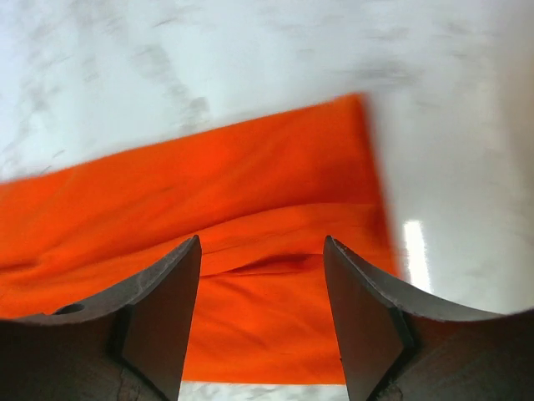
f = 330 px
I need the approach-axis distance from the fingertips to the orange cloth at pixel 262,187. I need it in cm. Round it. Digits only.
9
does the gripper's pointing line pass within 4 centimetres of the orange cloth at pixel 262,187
no
